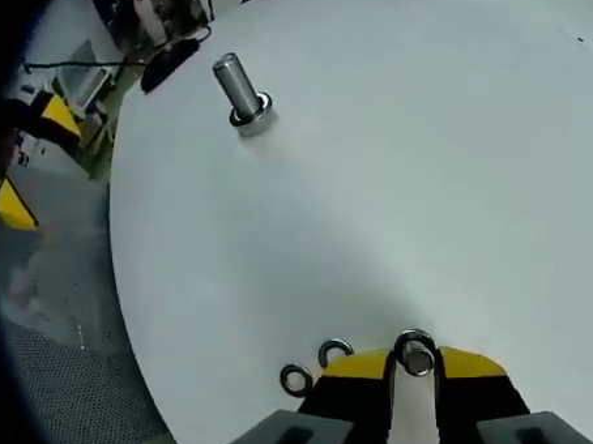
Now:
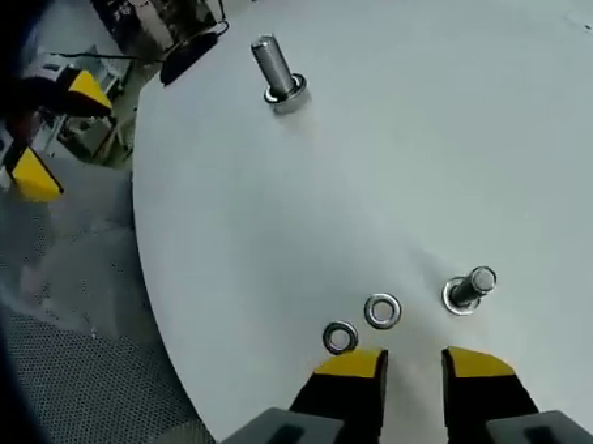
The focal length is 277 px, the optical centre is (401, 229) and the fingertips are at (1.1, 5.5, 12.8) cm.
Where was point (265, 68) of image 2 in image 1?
[229, 89]
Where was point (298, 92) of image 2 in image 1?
[263, 113]
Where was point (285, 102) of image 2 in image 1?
[250, 124]
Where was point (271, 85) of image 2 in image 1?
[235, 106]
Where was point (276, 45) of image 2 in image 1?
[239, 65]
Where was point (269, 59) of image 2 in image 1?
[232, 80]
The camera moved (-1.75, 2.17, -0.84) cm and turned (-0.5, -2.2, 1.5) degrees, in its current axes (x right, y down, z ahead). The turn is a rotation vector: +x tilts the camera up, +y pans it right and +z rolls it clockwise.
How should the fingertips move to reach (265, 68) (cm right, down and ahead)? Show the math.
Match in image 1: (229, 89)
Lens distortion: too large to triangulate
Depth by eye ≈ 16.0 cm
Right of the camera ≈ -10.0 cm
Down from the camera ≈ -11.8 cm
From the fingertips = (right, down, depth) - fingertips = (-10.0, -11.8, 16.0) - (1.1, 5.5, 12.8) = (-11.1, -17.3, 3.2) cm
Between the fingers? no
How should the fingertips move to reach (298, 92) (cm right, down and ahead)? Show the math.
Match in image 1: (263, 113)
Lens distortion: too large to triangulate
Depth by eye ≈ 18.6 cm
Right of the camera ≈ -8.0 cm
Down from the camera ≈ -10.7 cm
From the fingertips = (right, down, depth) - fingertips = (-8.0, -10.7, 18.6) - (1.1, 5.5, 12.8) = (-9.1, -16.2, 5.8) cm
Between the fingers? no
